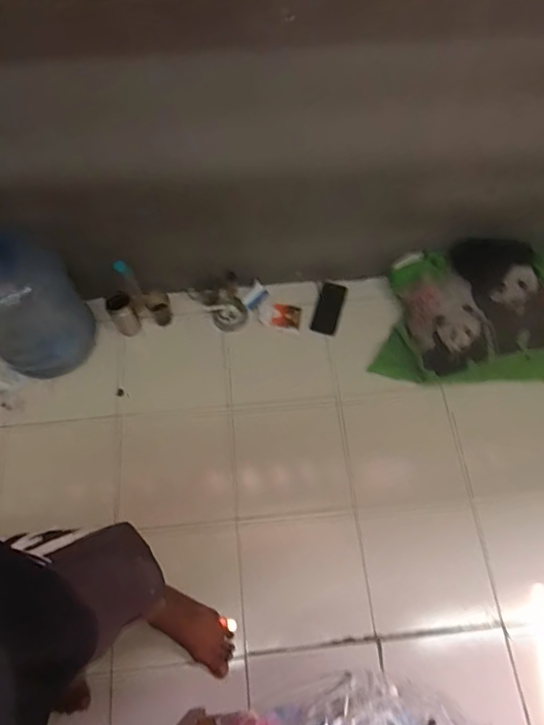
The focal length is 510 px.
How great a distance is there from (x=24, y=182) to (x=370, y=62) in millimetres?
745

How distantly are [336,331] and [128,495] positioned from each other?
2.351 feet

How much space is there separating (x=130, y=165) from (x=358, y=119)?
485mm

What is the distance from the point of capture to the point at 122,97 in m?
0.945

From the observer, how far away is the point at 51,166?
3.489 ft

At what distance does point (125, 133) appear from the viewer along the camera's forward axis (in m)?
1.019

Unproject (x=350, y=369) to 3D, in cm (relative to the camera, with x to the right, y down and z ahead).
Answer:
(21.9, 1.9, 141.5)

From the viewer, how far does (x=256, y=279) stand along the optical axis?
1487mm

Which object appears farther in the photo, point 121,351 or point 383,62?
point 121,351

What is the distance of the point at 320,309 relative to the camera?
1.476 metres

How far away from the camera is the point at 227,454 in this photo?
132.3cm

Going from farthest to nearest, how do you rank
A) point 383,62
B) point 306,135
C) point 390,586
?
point 390,586, point 306,135, point 383,62

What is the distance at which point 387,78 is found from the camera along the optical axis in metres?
0.947

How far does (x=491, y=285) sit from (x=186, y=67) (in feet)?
3.014

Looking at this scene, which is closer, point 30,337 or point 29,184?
point 29,184

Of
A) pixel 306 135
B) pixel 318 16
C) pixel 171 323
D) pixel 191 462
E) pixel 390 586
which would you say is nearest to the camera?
pixel 318 16

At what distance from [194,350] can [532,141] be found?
0.946 meters

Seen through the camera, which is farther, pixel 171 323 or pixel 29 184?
pixel 171 323

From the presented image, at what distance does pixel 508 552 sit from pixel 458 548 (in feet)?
0.614

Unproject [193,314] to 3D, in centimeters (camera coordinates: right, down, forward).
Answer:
(-22.6, -14.0, 146.3)

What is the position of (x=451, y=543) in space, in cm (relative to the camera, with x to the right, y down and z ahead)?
(42.0, 42.5, 119.1)

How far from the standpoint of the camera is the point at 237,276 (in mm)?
1459

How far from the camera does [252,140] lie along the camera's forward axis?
1.056m
